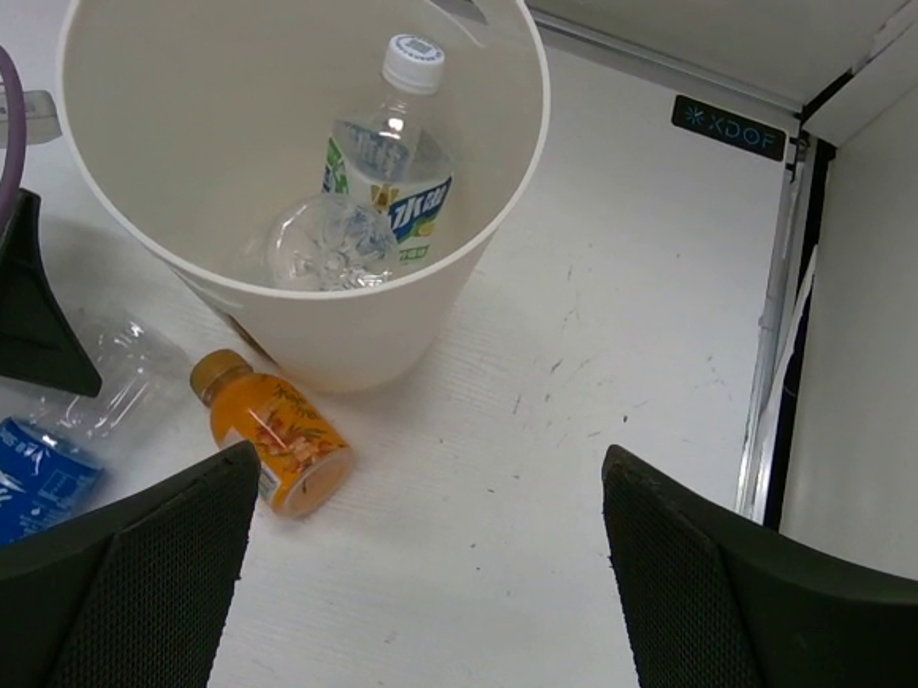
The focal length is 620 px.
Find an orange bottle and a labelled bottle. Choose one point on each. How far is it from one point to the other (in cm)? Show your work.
Orange bottle: pixel (307, 459), depth ≈ 38.3 cm
Labelled bottle: pixel (388, 162), depth ≈ 34.1 cm
Offset across the image ≈ 17.7 cm
Depth offset = 38.3 − 34.1 = 4.2 cm
Distance = √(offset across the image² + depth offset²) = √(17.7² + 4.2²) = 18.2 cm
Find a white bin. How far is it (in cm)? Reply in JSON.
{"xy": [198, 103], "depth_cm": 31.3}
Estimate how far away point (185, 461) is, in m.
0.44
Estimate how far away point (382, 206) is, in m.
0.35
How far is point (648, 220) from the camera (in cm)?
53.2
